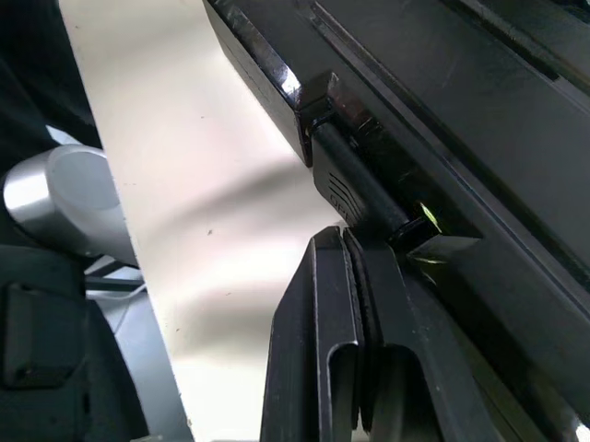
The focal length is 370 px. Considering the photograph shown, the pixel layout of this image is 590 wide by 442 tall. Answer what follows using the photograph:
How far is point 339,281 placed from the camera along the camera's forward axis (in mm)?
68

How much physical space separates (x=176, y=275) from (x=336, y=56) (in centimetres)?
8.1

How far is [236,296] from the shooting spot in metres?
0.112

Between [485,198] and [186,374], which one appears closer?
[485,198]

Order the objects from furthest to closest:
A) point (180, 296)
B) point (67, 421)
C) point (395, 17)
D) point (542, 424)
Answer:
point (67, 421) → point (180, 296) → point (395, 17) → point (542, 424)

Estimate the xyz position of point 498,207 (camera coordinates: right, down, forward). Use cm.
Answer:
(3.8, -0.2, 6.6)

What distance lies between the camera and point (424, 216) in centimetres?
7.4

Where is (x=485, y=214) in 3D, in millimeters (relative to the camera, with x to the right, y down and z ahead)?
(35, -1, 66)

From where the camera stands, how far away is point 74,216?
0.945 feet

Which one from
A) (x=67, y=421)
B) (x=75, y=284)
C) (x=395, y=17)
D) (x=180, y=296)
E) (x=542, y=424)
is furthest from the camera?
(x=75, y=284)

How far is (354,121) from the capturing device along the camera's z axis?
83mm

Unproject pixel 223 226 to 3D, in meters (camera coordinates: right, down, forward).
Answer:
(-0.023, 0.002, 0.123)

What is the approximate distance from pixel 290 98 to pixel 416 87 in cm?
2.9

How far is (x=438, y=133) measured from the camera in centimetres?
7.3

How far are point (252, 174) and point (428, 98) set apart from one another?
0.225 ft

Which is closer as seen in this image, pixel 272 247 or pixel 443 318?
pixel 443 318

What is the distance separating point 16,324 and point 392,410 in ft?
0.717

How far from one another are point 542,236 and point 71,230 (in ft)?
1.029

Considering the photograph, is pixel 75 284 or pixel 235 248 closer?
pixel 235 248

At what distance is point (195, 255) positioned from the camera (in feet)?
0.396

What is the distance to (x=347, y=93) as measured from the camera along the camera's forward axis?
84 millimetres

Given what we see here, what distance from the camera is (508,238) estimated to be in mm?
63

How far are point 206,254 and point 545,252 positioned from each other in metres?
0.092
